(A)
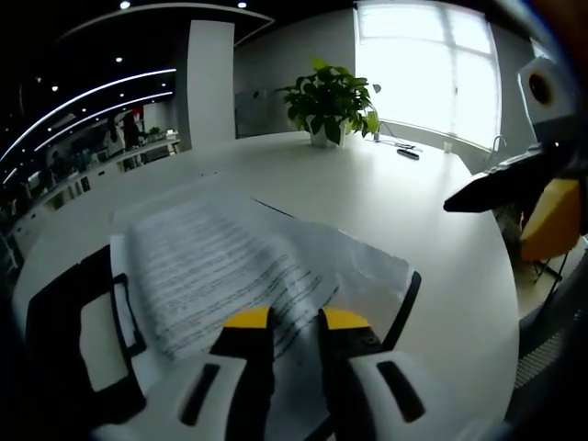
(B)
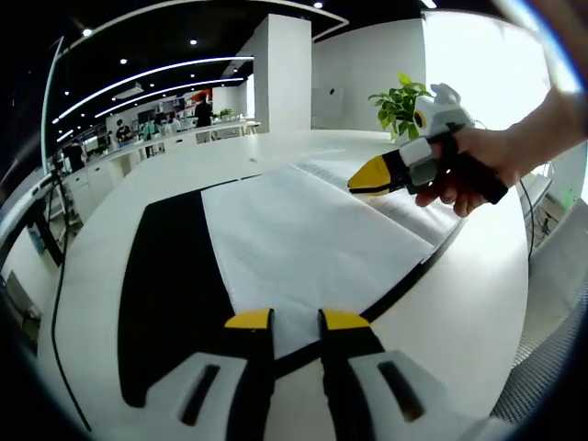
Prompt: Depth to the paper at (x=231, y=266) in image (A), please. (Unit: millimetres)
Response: 157

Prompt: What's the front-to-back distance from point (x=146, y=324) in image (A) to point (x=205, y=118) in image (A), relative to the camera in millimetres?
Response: 2105

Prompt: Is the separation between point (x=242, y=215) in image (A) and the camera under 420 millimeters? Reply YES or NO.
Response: YES.

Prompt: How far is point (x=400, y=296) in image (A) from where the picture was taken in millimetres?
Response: 130

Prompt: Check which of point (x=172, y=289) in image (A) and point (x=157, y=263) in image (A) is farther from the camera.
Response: point (x=157, y=263) in image (A)

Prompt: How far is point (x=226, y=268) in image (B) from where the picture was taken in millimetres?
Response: 157

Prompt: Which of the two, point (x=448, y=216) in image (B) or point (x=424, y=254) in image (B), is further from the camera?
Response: point (x=448, y=216) in image (B)

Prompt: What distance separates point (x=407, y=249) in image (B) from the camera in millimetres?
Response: 165

